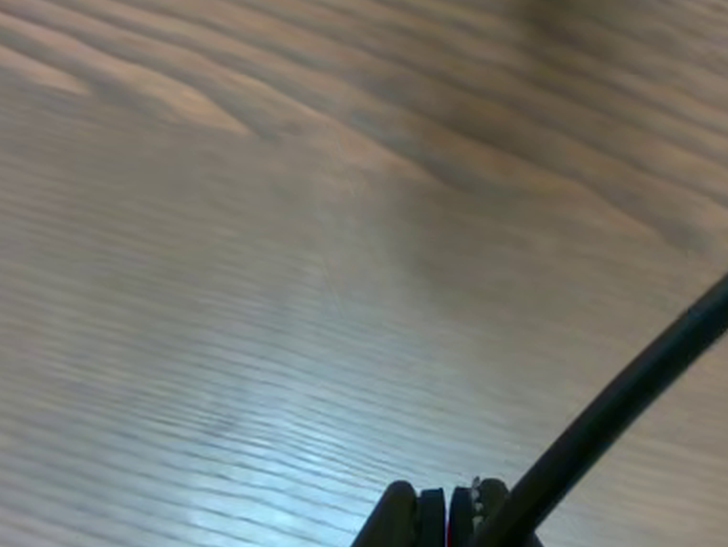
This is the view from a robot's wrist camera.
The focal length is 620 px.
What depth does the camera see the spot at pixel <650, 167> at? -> 0.230 m.
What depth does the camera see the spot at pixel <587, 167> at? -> 0.232 m.
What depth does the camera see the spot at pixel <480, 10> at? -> 0.237 m.
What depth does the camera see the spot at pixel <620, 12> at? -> 0.233 m.
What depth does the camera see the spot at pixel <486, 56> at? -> 0.236 m.
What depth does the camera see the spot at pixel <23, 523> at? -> 0.244 m.
